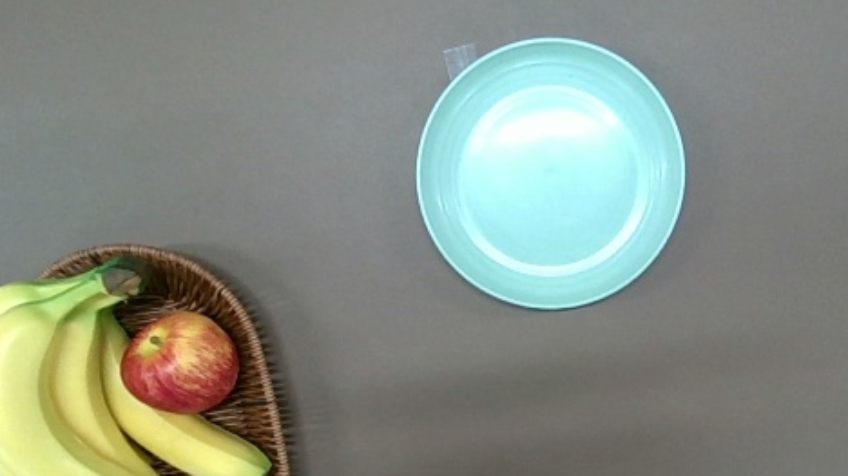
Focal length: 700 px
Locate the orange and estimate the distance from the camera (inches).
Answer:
I don't see an orange.
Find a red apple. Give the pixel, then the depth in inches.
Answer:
(180, 364), 19.2 inches
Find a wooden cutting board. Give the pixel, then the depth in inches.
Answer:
I can't see the wooden cutting board here.
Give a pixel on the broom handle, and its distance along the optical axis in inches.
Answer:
I can't tell, because I don't see any broom handle.
